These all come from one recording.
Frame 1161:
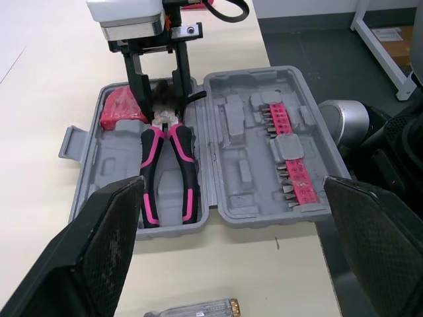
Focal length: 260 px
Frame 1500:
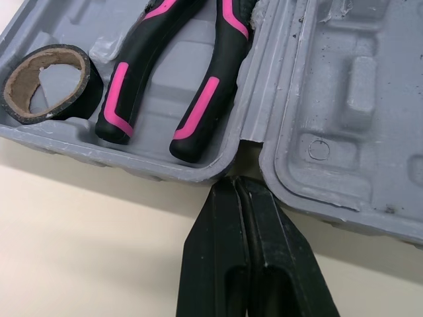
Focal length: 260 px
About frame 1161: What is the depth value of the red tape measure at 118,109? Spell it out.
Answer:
Twelve inches
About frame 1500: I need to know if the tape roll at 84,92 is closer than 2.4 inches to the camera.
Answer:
No
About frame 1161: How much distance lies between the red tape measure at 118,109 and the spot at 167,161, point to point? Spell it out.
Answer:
Three inches
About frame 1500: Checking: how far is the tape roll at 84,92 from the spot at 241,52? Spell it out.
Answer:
Three inches
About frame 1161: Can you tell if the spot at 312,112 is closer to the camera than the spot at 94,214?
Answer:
No
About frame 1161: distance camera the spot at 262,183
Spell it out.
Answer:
Ten inches
